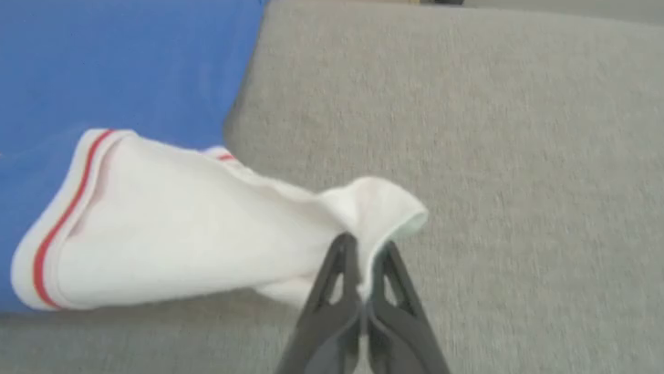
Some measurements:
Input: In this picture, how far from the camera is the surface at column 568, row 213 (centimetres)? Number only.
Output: 21.6
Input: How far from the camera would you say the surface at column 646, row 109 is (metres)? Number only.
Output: 0.259
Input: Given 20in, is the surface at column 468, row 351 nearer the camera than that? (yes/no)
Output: Yes.
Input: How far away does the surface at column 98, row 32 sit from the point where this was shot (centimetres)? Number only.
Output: 28.9
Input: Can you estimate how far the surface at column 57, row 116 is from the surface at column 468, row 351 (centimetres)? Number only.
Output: 24.0
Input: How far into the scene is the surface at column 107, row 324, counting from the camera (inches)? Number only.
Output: 7.4
